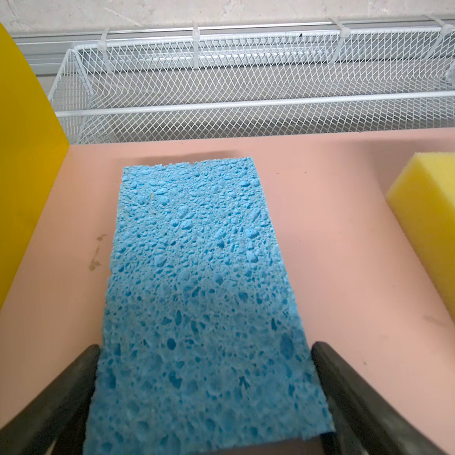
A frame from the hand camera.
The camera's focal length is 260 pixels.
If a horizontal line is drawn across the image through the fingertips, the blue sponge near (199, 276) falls above it.
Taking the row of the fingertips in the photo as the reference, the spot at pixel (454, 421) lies below it.
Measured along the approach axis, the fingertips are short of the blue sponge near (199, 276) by 1.9 cm.
